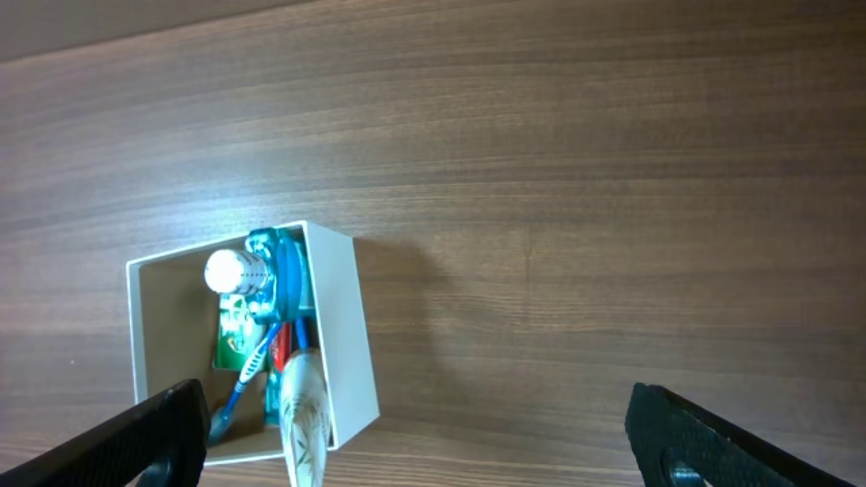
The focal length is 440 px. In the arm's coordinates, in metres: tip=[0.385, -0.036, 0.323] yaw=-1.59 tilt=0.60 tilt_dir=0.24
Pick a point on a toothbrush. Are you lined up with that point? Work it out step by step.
Toothbrush: at (221, 420)
Where the gripper would land if it went straight down: (492, 328)
Gap right in the picture: about -0.281 m
Gap up in the picture: about -0.098 m
Picture right, in the arm's axes = (cos(yaw), sin(yaw)) = (cos(-1.59), sin(-1.59)) = (-0.019, -1.000)
Picture up, in the arm's axes = (-sin(yaw), cos(yaw)) = (1.000, -0.019)
Move = gap right * picture right + gap up * picture up = -0.281 * (-0.019, -1.000) + (-0.098) * (1.000, -0.019) = (-0.093, 0.283) m
New position = tip + move = (0.385, -0.036) + (-0.093, 0.283) = (0.292, 0.247) m
Length of the move = sqrt((-0.093)^2 + 0.283^2) = 0.298 m
Lined up (within 0.02 m)? 0.298 >= 0.02, so no
